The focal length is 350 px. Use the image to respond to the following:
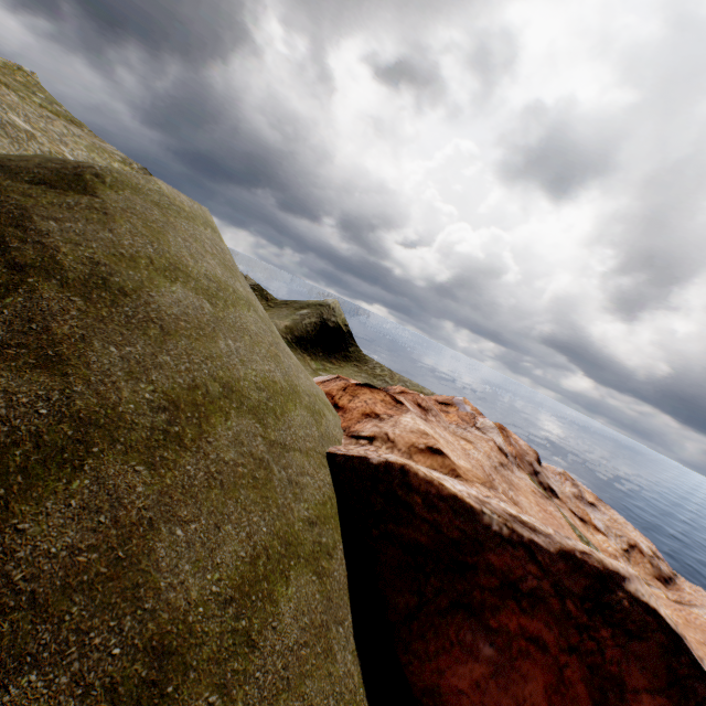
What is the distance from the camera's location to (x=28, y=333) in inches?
235

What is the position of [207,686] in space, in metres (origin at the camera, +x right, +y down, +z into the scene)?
(-2.23, 5.13, 5.43)

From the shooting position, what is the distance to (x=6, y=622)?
13.9 ft

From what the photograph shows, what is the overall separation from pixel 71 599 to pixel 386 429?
10073 millimetres

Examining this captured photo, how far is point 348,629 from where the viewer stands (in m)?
8.39

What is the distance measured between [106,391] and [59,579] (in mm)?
2853

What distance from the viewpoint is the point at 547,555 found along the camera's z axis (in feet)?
34.9

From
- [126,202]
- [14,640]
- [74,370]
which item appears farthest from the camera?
[126,202]

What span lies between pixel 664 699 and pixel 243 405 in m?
13.7

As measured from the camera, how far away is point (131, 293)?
768 centimetres

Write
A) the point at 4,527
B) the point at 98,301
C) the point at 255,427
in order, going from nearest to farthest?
the point at 4,527 → the point at 98,301 → the point at 255,427

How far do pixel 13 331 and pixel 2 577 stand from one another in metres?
3.71

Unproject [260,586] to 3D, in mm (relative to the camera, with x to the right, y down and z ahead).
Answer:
(-1791, 4536, 6863)

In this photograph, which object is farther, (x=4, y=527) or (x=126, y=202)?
(x=126, y=202)

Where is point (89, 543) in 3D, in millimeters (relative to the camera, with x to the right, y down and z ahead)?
(-3814, 2758, 5117)

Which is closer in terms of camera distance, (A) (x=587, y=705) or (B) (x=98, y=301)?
(B) (x=98, y=301)

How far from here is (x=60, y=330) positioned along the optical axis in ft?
20.6

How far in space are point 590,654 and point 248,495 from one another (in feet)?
35.4

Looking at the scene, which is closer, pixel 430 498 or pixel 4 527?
pixel 4 527

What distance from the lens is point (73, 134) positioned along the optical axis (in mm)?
35094

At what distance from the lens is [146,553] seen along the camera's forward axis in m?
5.54

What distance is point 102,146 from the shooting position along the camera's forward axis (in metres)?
41.3

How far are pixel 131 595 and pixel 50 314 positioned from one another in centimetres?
489
